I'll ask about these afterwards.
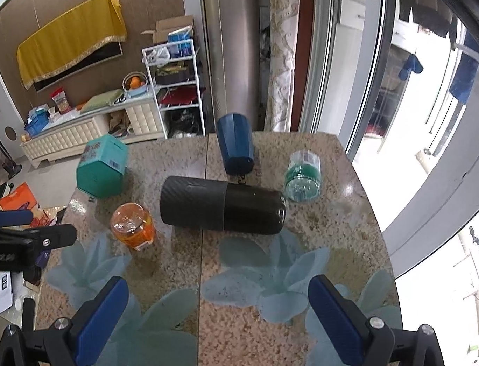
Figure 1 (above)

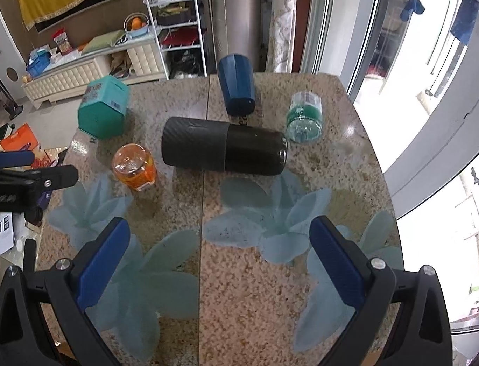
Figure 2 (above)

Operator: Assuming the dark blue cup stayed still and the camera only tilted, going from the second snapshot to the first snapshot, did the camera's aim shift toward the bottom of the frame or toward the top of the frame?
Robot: Toward the top of the frame.
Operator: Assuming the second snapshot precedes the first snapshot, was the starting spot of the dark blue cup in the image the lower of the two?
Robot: No.
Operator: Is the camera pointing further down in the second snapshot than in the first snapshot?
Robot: Yes.
